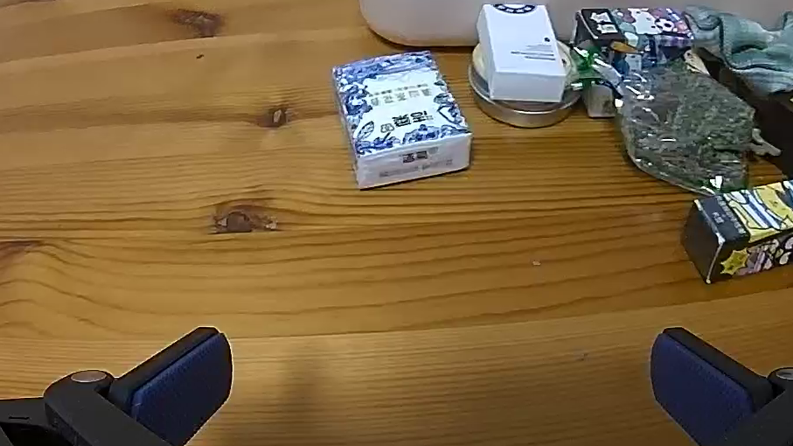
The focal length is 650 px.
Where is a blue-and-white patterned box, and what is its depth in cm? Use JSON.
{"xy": [401, 117], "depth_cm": 26.5}
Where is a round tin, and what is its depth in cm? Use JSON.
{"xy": [524, 107], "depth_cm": 28.7}
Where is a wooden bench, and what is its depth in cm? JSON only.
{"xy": [95, 148], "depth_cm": 28.3}
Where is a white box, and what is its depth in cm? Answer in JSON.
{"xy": [524, 52], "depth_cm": 27.6}
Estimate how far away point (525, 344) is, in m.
0.22
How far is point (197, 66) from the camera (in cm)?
32.8
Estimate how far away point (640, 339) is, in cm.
21.9
